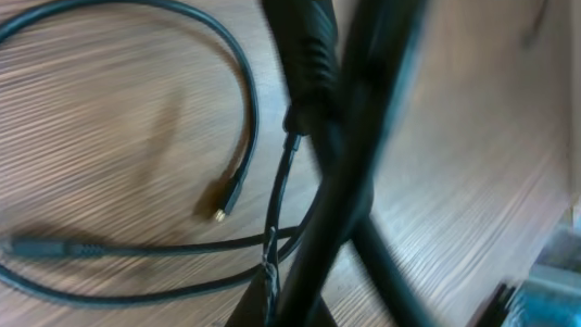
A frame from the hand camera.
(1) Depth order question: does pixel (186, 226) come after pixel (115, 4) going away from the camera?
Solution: Yes
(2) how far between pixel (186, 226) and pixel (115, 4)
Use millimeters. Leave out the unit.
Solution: 123
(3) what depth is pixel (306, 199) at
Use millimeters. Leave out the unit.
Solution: 264
